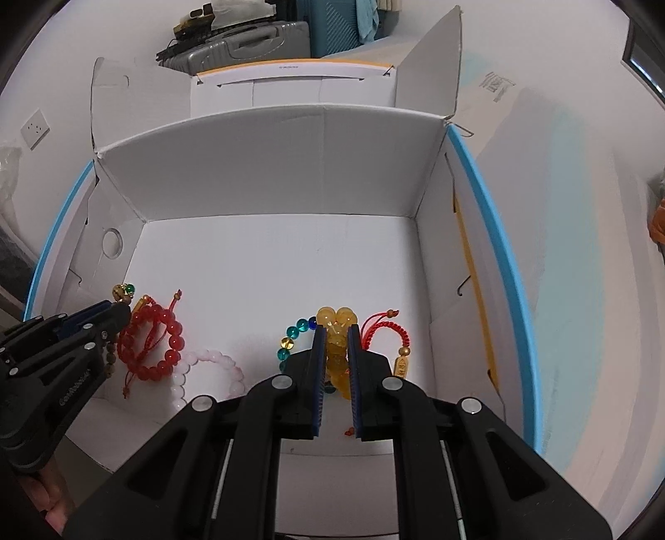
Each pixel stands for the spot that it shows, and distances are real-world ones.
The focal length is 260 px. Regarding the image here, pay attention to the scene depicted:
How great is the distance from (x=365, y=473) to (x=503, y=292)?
16.3 cm

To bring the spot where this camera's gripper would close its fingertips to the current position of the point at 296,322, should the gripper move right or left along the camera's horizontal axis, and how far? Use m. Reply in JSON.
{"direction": "left", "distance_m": 0.036}

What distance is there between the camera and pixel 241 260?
9.04 inches

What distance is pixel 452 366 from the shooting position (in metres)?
0.154

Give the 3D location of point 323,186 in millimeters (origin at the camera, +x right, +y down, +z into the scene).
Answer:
(-14, -76, 222)

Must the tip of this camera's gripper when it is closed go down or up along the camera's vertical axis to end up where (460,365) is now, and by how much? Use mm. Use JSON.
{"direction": "down", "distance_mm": 25}

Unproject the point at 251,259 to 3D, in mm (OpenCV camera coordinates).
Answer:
(-83, -11, 230)

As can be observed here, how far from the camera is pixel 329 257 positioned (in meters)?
0.233

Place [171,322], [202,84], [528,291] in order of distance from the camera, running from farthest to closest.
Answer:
[202,84], [528,291], [171,322]

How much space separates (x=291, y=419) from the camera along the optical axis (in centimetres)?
6.4

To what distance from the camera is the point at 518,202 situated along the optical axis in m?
0.292

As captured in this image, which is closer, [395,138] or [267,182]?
[395,138]

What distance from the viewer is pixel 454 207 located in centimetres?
15.8

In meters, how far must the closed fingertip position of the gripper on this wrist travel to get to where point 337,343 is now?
0.013

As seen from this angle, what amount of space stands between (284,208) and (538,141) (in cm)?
61.4

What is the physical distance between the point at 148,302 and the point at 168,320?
40mm

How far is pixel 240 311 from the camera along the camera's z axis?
0.678 feet

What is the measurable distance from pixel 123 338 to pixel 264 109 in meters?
0.241

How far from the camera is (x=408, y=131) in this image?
0.552ft

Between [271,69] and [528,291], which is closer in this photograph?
[528,291]

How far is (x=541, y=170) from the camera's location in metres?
0.352

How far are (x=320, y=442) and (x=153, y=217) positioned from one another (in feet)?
0.976

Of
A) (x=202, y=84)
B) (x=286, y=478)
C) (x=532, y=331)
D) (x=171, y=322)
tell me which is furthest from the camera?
(x=202, y=84)

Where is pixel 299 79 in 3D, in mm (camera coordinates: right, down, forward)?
(-62, -297, 312)

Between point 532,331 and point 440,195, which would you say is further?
point 440,195

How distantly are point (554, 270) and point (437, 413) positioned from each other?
11.66 inches

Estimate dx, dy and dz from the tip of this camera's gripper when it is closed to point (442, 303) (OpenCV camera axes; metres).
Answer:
(0.077, -0.012, 0.052)
